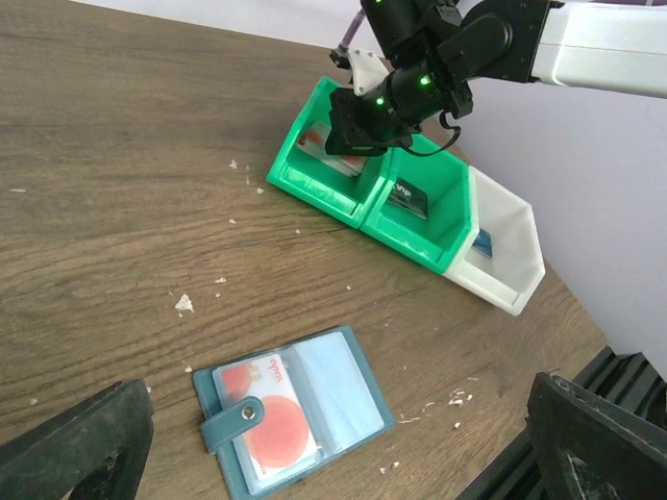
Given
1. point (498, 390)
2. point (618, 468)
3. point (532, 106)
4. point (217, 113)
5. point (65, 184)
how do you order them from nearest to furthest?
1. point (618, 468)
2. point (65, 184)
3. point (498, 390)
4. point (217, 113)
5. point (532, 106)

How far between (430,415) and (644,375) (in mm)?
461

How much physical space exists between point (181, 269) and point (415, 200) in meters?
0.36

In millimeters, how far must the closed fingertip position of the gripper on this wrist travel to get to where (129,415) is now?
46

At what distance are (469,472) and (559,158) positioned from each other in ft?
1.87

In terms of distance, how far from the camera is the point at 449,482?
0.38m

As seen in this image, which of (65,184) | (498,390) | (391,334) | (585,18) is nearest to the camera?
(585,18)

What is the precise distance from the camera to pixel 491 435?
432 mm

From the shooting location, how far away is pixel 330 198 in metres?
0.46

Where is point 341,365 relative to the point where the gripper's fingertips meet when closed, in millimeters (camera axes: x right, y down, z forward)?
(3, 68, 282)

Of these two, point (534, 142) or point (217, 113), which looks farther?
point (534, 142)

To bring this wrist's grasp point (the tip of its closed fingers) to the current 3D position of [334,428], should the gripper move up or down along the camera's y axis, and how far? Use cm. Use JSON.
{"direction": "down", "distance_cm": 11.1}

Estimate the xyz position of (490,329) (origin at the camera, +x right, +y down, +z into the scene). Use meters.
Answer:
(0.199, 0.099, 0.531)

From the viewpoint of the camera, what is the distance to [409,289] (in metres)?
0.50

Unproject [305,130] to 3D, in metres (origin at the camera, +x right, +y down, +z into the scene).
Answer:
(-0.042, -0.161, 0.536)

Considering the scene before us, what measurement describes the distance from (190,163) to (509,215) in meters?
0.45

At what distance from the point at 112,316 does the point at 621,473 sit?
338mm

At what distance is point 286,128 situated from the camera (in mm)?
569

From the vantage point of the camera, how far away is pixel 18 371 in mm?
270

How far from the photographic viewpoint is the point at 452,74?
0.34 meters

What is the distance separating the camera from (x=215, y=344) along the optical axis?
1.134 ft

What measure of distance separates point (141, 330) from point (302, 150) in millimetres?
319

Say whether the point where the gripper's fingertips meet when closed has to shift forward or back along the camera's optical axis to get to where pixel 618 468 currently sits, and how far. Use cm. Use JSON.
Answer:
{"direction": "back", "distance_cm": 2.9}

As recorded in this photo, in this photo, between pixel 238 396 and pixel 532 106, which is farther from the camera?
pixel 532 106

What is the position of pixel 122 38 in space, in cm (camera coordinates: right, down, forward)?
(-27.5, -27.5, 51.5)

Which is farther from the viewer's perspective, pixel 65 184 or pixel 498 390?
pixel 498 390

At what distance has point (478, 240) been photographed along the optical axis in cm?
62.0
